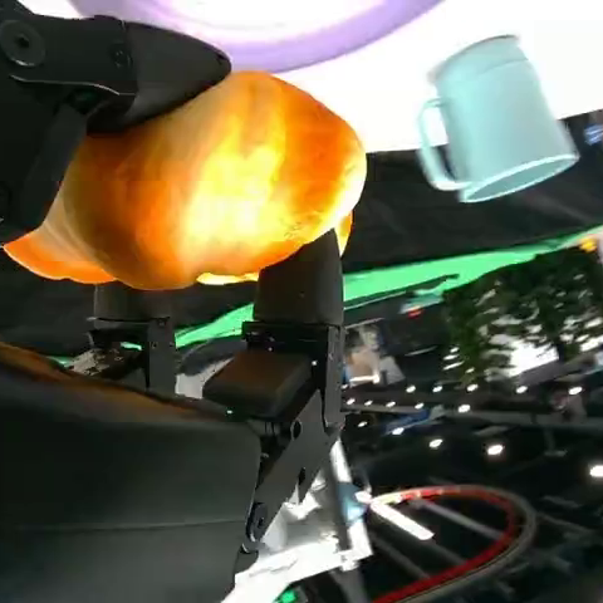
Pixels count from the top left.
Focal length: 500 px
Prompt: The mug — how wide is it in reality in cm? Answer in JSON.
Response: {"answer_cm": 9.3}

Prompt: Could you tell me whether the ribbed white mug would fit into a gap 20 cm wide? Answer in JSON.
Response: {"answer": null}

